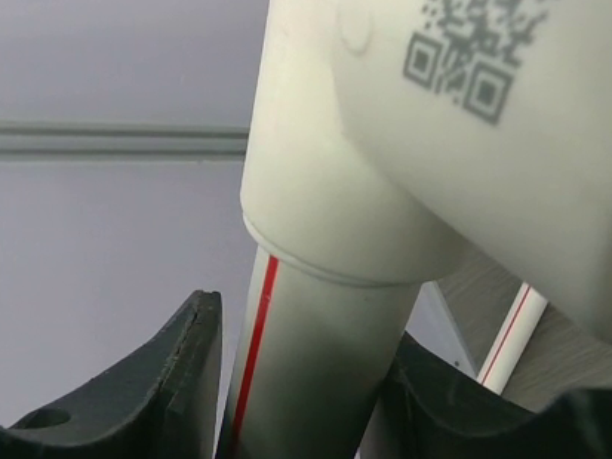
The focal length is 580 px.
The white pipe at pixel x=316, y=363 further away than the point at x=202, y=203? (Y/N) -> N.
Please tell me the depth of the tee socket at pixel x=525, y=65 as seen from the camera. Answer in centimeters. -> 4.6 centimeters or so.
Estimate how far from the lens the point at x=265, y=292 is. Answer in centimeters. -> 8.5 centimeters, roughly.
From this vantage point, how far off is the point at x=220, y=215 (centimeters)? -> Roughly 64.6 centimeters from the viewpoint.
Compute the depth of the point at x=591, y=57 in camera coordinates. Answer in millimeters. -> I'd say 43 millimeters.
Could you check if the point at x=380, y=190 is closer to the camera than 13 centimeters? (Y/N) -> Y.
